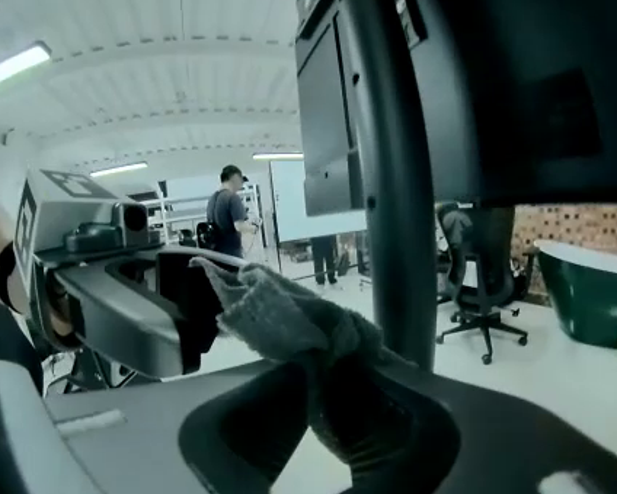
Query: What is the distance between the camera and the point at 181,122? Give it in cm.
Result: 288.3 cm
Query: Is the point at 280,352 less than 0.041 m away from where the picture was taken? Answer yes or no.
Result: no
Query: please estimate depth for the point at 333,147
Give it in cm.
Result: 42.1 cm
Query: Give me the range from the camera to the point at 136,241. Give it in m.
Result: 0.143 m
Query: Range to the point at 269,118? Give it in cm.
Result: 337.8 cm
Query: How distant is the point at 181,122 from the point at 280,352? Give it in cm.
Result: 392.1 cm
